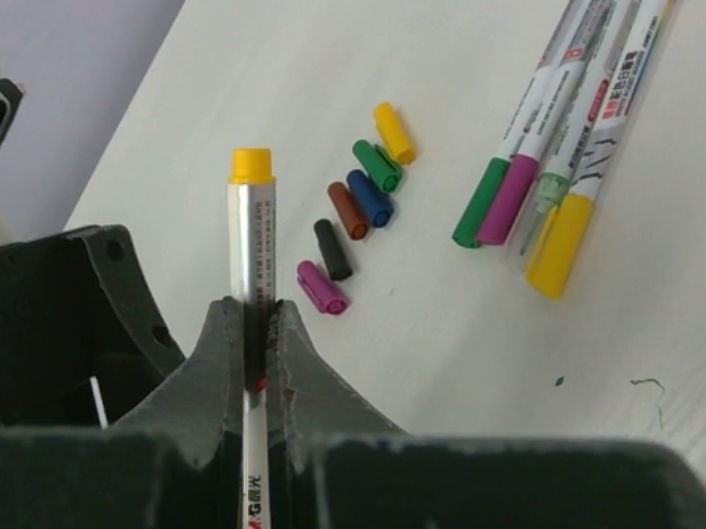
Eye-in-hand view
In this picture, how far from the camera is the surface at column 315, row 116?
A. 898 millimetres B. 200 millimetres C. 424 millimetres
C
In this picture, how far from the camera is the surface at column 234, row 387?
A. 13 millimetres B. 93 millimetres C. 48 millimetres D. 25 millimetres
B
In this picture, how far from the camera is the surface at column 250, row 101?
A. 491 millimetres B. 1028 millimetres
A
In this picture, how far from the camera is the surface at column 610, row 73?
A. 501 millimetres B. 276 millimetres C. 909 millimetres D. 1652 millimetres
B
